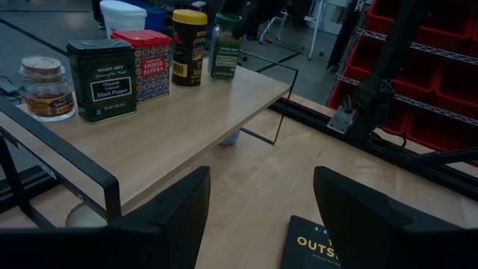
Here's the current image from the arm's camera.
Query: Fingertips: closer than 62 cm to the lid at (184, 16)? Reply YES or NO.
Result: YES
Query: what's the in-plane offset to the dark green-black tin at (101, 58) from the tool tip's line
Result: 14.9 cm left and 4.7 cm up, then it's aligned.
Query: Question for the scene: gripper goes 11 cm ahead in its facing direction — is the dark green-black tin still beyond it? Reply YES or NO.
Result: YES
